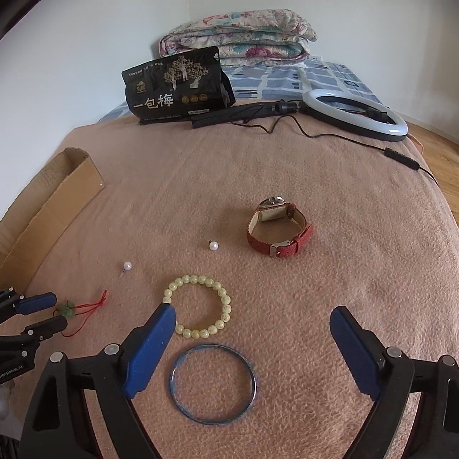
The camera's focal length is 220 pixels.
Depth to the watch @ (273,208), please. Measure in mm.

214 mm

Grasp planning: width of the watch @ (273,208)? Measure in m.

0.059 m

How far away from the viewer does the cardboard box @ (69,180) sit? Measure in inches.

8.6 in

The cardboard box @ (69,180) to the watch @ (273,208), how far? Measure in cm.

28.5 cm

